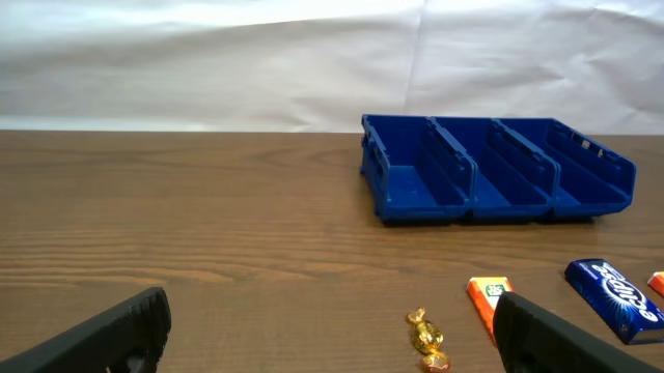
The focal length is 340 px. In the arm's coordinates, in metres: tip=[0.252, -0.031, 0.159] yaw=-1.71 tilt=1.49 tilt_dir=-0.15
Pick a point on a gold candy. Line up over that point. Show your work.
Gold candy: at (425, 333)
Going straight down, the gripper lands: below the picture
Offset right in the picture ≈ 0.088 m
Offset up in the picture ≈ 0.111 m
Picture right, in the arm's axes = (cos(yaw), sin(yaw)) = (cos(-1.71), sin(-1.71)) = (-0.139, -0.990)
Picture up, in the arm's axes = (-sin(yaw), cos(yaw)) = (0.990, -0.139)
Move = offset right × picture right + offset up × picture up = 0.088 × (-0.139, -0.990) + 0.111 × (0.990, -0.139) = (0.098, -0.103) m
Goal = tip + move = (0.252, -0.031) + (0.098, -0.103) = (0.350, -0.134) m
Distance to move = √(0.098² + (-0.103)²) = 0.142 m
Lined up before moving (within 0.02 m)? 0.142 ≥ 0.02, so no
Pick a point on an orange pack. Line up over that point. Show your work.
Orange pack: at (488, 288)
Going straight down, the gripper lands: below the picture
Offset right in the picture ≈ 0.154 m
Offset up in the picture ≈ 0.154 m
Picture right, in the arm's axes = (cos(yaw), sin(yaw)) = (cos(-1.71), sin(-1.71)) = (-0.139, -0.990)
Picture up, in the arm's axes = (-sin(yaw), cos(yaw)) = (0.990, -0.139)
Move = offset right × picture right + offset up × picture up = 0.154 × (-0.139, -0.990) + 0.154 × (0.990, -0.139) = (0.131, -0.174) m
Goal = tip + move = (0.252, -0.031) + (0.131, -0.174) = (0.383, -0.205) m
Distance to move = √(0.131² + (-0.174)²) = 0.218 m
Lined up before moving (within 0.02 m)? 0.218 ≥ 0.02, so no
